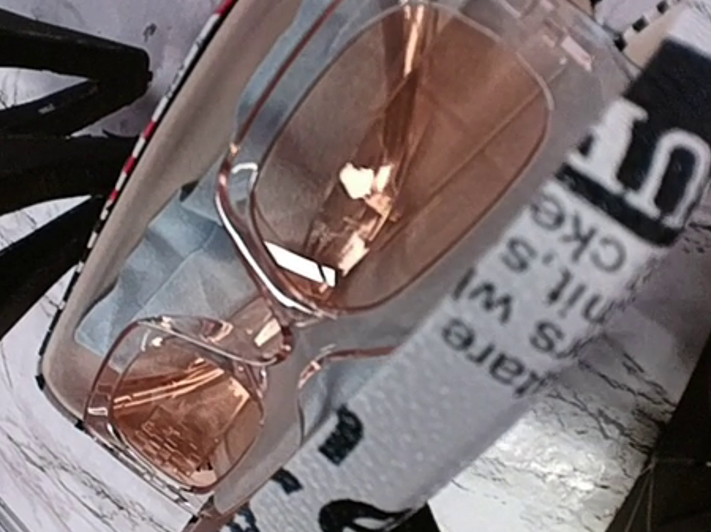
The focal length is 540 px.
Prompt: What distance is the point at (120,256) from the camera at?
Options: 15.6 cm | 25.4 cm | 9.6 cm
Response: 9.6 cm

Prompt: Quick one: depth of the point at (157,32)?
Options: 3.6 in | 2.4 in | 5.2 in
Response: 5.2 in

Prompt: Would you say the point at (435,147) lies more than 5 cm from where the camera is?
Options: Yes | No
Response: Yes

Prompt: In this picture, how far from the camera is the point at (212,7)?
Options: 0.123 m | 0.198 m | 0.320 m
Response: 0.123 m

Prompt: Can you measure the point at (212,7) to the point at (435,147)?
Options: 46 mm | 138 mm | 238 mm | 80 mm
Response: 80 mm

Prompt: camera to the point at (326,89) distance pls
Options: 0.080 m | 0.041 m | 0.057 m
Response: 0.080 m

